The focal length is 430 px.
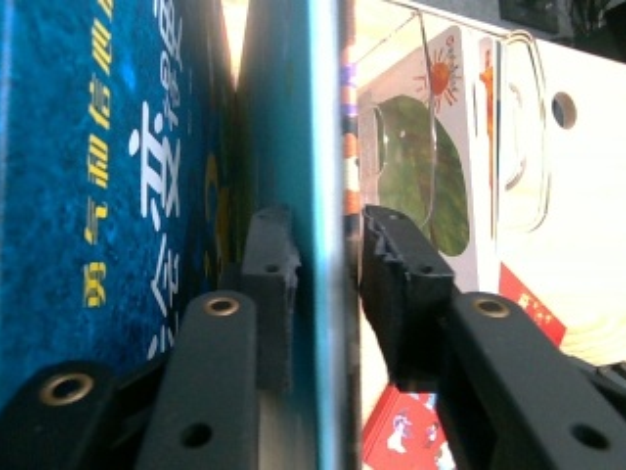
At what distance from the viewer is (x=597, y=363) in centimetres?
54.4

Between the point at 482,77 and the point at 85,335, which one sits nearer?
the point at 85,335

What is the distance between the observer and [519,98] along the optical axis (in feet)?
1.009

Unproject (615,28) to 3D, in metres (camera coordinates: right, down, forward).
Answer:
(1.044, -0.716, 1.533)

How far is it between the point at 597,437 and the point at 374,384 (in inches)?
14.02

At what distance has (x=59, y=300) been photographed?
69mm

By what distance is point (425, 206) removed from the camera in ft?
0.992

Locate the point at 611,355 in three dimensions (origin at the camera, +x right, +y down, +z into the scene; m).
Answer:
(0.375, 0.152, 0.557)

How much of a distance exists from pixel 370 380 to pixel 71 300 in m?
0.342

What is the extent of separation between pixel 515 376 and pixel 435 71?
26.2 centimetres

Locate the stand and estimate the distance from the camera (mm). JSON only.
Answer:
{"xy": [507, 128], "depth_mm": 301}

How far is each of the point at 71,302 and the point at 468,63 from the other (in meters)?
0.266

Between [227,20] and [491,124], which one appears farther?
[227,20]

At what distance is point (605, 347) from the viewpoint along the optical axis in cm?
55.2

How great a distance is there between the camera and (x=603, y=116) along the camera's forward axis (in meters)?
0.591

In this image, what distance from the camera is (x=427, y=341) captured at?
0.083 meters

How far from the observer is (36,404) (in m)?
0.053
